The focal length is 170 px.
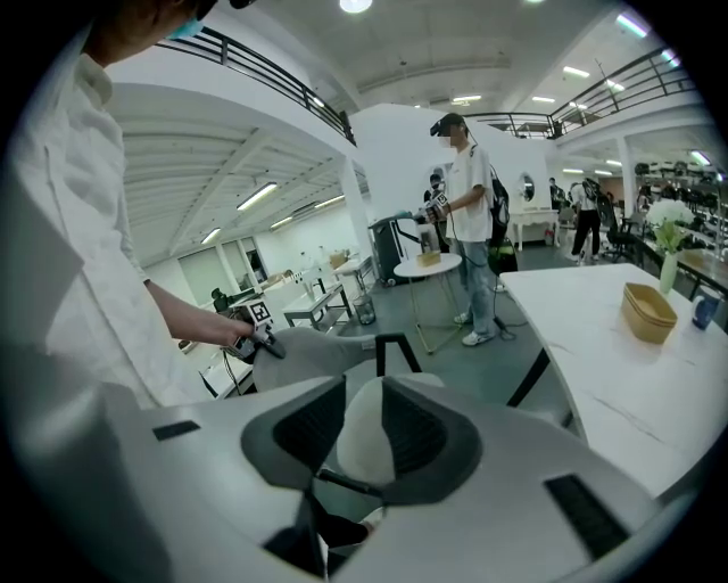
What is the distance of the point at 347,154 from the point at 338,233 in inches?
105.10

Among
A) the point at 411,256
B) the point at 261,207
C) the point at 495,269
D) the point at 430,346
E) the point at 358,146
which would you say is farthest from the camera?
the point at 261,207

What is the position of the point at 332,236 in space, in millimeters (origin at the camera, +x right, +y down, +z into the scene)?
(-1072, -1797, 5203)

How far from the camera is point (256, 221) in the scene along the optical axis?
4515 mm

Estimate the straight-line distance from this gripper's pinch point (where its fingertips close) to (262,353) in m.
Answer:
0.43

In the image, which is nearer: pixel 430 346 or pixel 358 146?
pixel 430 346

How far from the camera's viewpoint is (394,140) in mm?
2776

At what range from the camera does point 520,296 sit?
0.39 meters

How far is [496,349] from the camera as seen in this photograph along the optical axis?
1066 mm

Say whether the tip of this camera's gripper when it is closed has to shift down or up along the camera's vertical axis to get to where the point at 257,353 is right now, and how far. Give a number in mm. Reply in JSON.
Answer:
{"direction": "down", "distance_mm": 109}

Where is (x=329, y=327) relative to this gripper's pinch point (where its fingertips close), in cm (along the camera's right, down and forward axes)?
(-39.9, 31.8, 171.2)

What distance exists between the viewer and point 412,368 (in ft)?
2.13

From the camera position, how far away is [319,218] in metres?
5.06

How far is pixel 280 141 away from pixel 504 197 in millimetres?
2781

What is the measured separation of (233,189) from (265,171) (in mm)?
733

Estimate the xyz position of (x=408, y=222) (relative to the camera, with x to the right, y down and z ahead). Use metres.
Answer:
(0.628, -1.051, 2.408)

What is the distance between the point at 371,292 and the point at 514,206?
3399mm

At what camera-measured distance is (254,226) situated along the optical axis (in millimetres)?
4493

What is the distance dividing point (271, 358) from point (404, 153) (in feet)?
12.98

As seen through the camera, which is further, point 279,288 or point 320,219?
point 320,219

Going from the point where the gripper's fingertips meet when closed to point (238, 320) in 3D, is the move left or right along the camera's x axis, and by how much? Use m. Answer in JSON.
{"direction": "left", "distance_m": 0.333}

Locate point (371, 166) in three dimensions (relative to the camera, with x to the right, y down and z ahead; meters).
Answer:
(0.097, -2.636, 3.104)

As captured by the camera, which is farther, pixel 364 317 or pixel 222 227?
pixel 222 227

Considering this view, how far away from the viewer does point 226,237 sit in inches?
162.49

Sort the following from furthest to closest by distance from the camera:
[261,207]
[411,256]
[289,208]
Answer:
[289,208] → [261,207] → [411,256]

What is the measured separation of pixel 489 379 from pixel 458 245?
970 millimetres

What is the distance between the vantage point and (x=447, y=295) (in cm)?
198.5
